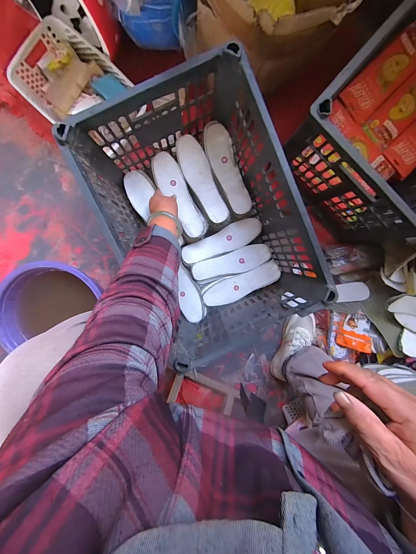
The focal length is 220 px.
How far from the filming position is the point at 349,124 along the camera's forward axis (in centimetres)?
55.7

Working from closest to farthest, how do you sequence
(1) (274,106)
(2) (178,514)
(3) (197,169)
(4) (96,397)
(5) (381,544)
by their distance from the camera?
(2) (178,514) < (4) (96,397) < (5) (381,544) < (3) (197,169) < (1) (274,106)

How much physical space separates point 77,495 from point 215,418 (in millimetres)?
167

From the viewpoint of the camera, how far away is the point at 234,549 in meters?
0.11

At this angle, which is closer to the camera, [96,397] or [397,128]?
[96,397]

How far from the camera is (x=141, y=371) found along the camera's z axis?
0.638 feet

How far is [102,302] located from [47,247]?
0.54m

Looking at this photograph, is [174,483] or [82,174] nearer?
[174,483]

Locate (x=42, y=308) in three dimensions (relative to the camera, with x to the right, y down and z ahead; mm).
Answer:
(-488, 94, 635)

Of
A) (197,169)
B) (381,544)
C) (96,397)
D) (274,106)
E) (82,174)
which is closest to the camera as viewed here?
(96,397)

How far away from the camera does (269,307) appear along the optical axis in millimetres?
489

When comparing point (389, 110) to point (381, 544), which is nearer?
point (381, 544)

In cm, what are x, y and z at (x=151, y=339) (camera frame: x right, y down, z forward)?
(-6.1, 6.7, 22.9)

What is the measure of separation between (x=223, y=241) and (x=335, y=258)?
0.32m

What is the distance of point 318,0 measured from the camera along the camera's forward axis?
41.1cm

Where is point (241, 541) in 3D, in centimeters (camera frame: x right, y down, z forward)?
(1.8, 14.2, 11.5)

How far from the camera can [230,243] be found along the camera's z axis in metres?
0.61

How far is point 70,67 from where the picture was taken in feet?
1.73

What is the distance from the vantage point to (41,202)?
2.043ft

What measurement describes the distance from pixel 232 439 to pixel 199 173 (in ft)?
1.78

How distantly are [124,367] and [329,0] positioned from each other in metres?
0.71

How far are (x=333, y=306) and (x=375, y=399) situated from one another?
48.2 centimetres

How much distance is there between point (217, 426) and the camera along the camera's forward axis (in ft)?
0.77
